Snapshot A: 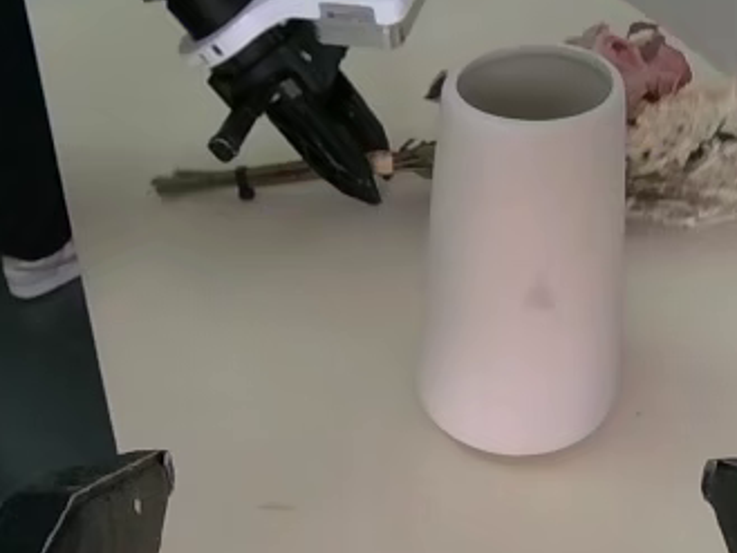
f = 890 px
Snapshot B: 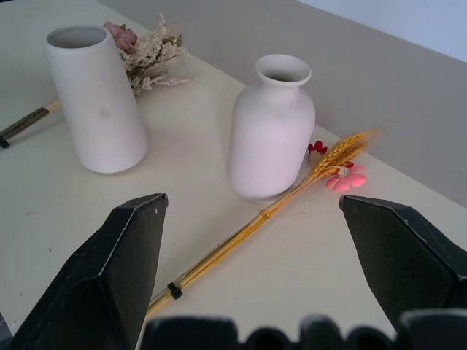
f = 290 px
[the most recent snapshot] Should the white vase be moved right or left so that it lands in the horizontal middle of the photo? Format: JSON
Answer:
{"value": "right"}
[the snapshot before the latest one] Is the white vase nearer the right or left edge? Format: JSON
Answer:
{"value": "right"}
